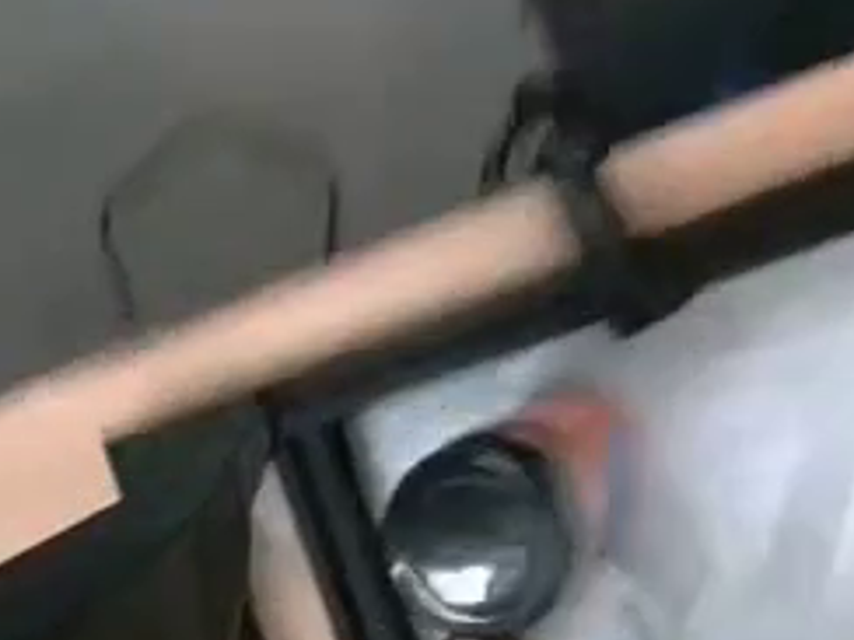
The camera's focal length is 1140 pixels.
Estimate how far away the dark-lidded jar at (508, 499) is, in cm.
25.5
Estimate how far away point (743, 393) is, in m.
0.341
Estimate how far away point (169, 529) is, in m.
0.085
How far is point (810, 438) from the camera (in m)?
0.336
